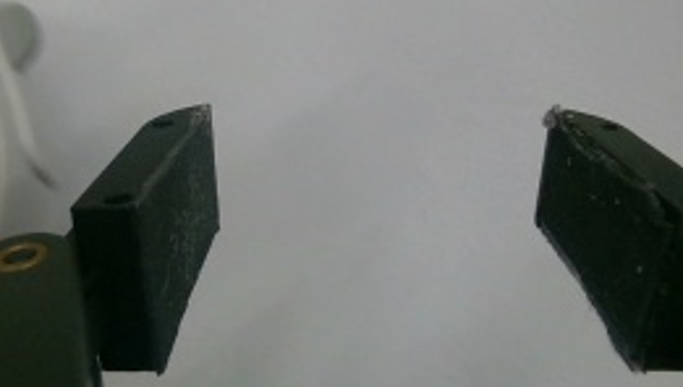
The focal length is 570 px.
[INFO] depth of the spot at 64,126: 192 millimetres.
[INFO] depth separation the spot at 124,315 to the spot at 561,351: 107 millimetres.
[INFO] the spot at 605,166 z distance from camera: 89 millimetres.
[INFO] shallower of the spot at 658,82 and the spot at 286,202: The spot at 286,202.
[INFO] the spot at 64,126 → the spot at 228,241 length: 70 millimetres.
